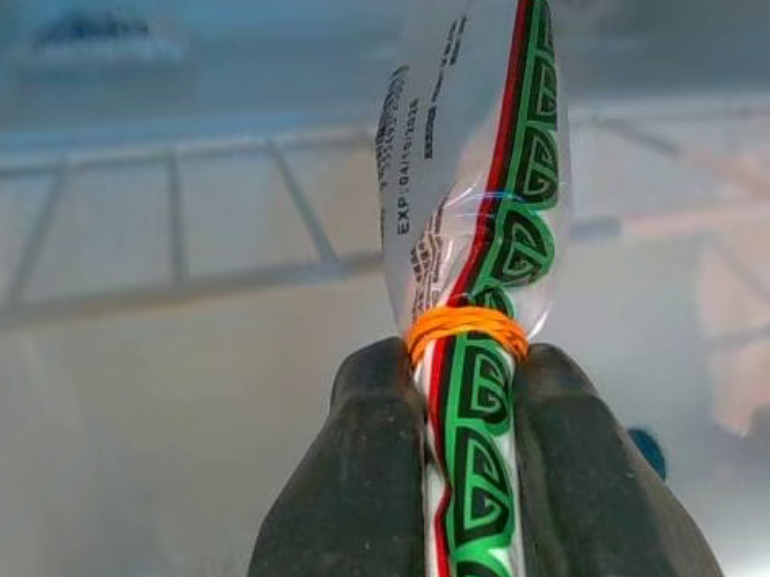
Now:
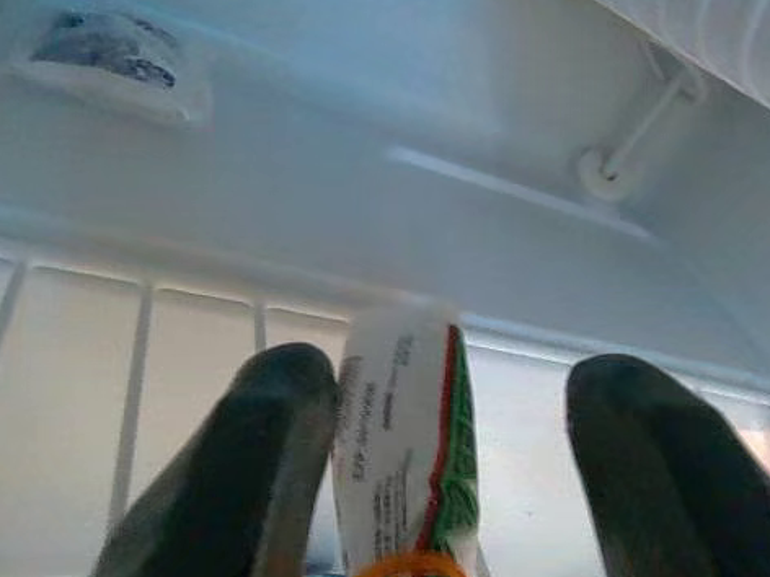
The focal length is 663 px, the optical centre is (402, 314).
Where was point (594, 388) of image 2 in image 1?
on the gripper
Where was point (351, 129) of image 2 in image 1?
[322, 31]
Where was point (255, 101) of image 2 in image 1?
[228, 33]
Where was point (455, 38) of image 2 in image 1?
out of view
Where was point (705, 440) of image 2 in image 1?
on the gripper
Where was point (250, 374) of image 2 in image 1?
on the gripper
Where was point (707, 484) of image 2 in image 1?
on the gripper
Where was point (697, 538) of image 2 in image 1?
on the gripper
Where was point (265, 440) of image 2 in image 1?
on the gripper
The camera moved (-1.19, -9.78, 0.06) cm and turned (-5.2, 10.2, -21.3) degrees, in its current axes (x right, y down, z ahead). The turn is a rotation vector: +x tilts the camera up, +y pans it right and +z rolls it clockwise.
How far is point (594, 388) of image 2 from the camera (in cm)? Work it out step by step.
Same point in image 1: it moves with the camera, so can't triangulate
Estimated depth ≈ 10.0 cm
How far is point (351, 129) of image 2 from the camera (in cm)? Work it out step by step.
Same point in image 1: (322, 31)
Lens distortion: small
With the camera's turn undone = (322, 31) rotated by (5.2, -10.2, 21.3) degrees = (324, -83)
Disparity in y = -83 − 129 = -212 px
Pixels from centre = -83 − 314 = -397 px
Depth = (focal length × move down − pixels from centre × move ahead) / disparity = (663 × (-9.78) − (-397) × 0.06) / (-212) = (-6484.14 − (-23.82)) / (-212) = -6460.32 / (-212) = 30.5 cm
